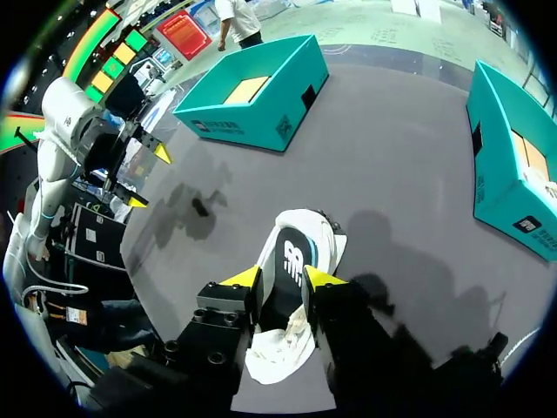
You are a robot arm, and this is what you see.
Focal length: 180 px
the point at column 257, row 60 camera range: 48 cm
camera depth of the point at column 379, row 292: 22 cm
distance camera to the point at column 312, row 123: 39 cm
